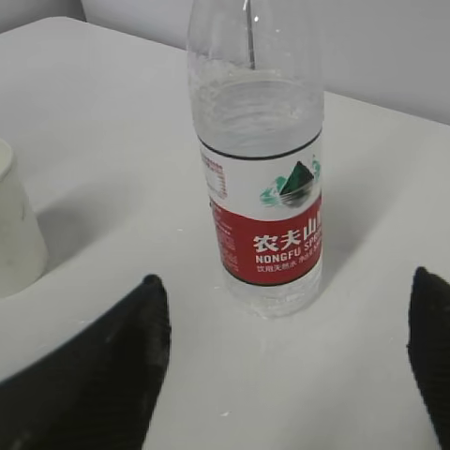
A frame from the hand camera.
1. gripper to the cup seen at 20,252: go left or go right?
left
2. gripper to the bottle seen at 252,49: go left or go right?
left
3. In the approach direction, what's the distance between the fingertips and the bottle seen at 252,49 (m)? Round it. Just the number.
0.10
4. if the hand moves 0.1 metres straight ahead, does it still fall short of the cup seen at 20,252
(Y/N)
Y
